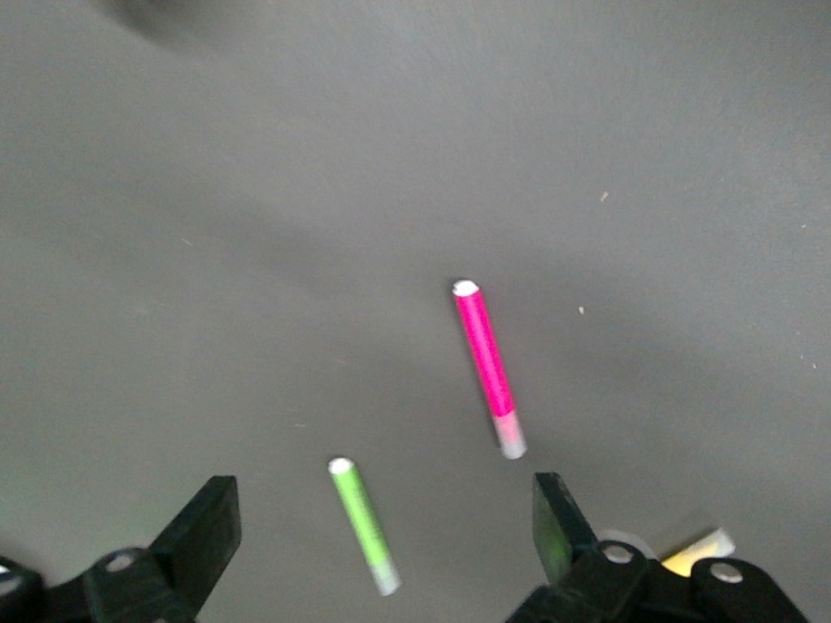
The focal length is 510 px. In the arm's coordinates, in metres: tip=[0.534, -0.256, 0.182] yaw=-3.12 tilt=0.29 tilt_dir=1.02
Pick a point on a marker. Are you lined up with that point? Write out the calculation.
Marker: at (465, 291)
Where the gripper would land: (448, 319)
Gap right in the image ≈ 0.012 m
Gap up in the image ≈ 0.024 m
Image right, in the arm's axes = (cos(yaw), sin(yaw)) = (cos(-3.12), sin(-3.12)) = (-1.000, -0.022)
Image up, in the arm's axes = (-sin(yaw), cos(yaw)) = (0.022, -1.000)
Move = gap right * image right + gap up * image up = 0.012 * (-1.000, -0.022) + 0.024 * (0.022, -1.000) = (-0.011, -0.024) m
Target = tip + move = (0.534, -0.256) + (-0.011, -0.024) = (0.523, -0.280) m
Distance to move = sqrt((-0.011)^2 + (-0.024)^2) = 0.026 m
Lined up (within 0.02 m)? 0.026 >= 0.02, so no
